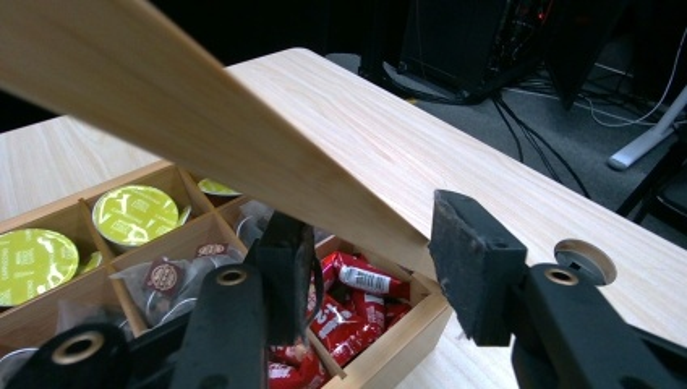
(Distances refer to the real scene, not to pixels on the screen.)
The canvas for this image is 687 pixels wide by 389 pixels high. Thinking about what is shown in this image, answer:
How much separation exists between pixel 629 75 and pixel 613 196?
0.92 metres

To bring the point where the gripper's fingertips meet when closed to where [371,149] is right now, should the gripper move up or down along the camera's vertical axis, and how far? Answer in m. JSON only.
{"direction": "up", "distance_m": 0.059}

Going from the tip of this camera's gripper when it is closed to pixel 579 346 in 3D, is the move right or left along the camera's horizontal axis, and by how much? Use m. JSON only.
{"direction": "right", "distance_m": 0.024}

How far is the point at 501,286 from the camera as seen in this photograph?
0.229ft

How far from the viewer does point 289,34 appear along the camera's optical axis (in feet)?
4.63

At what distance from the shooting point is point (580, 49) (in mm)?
1477

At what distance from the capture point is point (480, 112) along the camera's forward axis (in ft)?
5.49

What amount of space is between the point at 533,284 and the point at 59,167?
479 mm

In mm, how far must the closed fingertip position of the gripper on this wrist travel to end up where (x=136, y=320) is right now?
153

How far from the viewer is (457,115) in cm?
164.8

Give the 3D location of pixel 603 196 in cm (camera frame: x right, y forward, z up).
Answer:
(95.2, 127.5, -1.0)

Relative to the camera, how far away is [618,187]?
1313 mm

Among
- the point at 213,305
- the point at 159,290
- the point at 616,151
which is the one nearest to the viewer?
the point at 213,305

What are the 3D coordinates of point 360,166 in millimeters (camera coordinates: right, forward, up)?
(20, 398, 31)

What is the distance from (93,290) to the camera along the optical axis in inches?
8.33

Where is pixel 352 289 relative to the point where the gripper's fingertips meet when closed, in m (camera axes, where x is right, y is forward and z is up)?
(-0.003, 0.115, -0.055)

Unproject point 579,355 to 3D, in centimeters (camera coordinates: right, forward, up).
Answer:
(3.2, 4.7, -2.2)

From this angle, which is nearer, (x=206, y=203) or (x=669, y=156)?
(x=206, y=203)

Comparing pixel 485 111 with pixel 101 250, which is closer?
pixel 101 250

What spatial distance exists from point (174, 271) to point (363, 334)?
0.12 m

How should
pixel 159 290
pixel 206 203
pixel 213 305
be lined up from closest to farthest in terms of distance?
pixel 213 305 < pixel 159 290 < pixel 206 203

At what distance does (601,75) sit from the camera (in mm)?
1897

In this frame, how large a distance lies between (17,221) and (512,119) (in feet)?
5.80

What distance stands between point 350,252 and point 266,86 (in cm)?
37.3

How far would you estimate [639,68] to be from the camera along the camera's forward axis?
1699mm

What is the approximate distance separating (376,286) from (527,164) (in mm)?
1399
